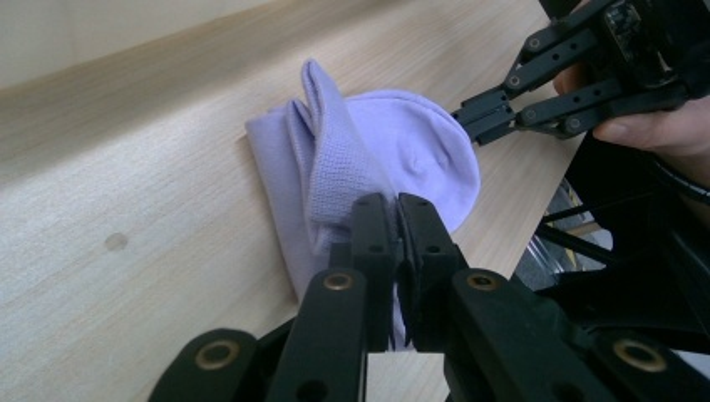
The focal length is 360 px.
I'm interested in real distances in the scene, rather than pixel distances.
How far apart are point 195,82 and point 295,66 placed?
0.05 metres

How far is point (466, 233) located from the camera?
0.705 feet

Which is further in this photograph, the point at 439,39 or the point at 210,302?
the point at 439,39

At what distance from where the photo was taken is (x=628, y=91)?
0.18 m

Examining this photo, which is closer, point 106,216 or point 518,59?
point 106,216

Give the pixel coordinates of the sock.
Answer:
(402,141)

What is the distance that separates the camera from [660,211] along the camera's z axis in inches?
11.90

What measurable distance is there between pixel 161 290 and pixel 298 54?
0.12m

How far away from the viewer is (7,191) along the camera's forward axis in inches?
4.36

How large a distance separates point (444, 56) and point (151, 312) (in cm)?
22.2

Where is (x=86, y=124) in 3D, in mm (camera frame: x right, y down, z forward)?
(-93, -27, 125)

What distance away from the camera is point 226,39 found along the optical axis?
0.16 meters

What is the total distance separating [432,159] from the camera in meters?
0.18

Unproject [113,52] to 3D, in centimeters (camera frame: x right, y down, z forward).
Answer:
(-9.0, -5.5, 13.4)

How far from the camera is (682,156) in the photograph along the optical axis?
0.22 m

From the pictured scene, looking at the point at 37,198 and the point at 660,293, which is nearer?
the point at 37,198

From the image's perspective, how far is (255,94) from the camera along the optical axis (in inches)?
6.36

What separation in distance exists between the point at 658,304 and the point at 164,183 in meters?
0.44
